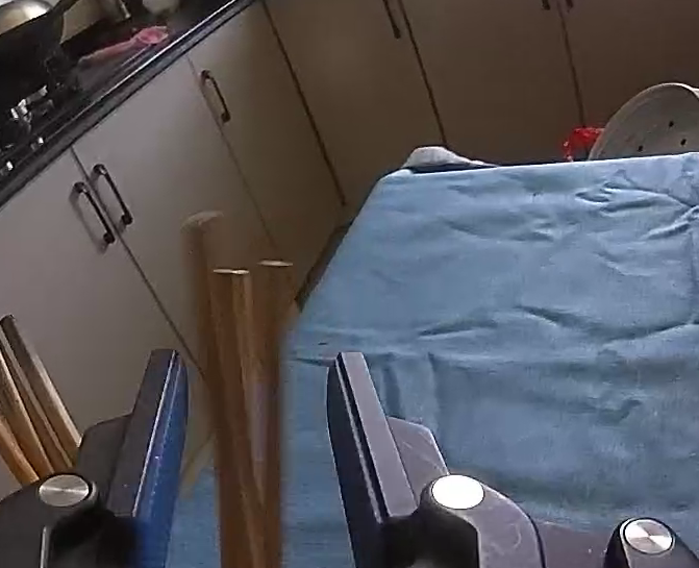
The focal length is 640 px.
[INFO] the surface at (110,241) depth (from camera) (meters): 1.083
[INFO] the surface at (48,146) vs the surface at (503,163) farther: surface at (503,163)
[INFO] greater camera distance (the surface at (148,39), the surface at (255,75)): surface at (255,75)
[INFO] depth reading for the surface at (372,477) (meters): 0.090
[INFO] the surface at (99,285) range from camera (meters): 1.059
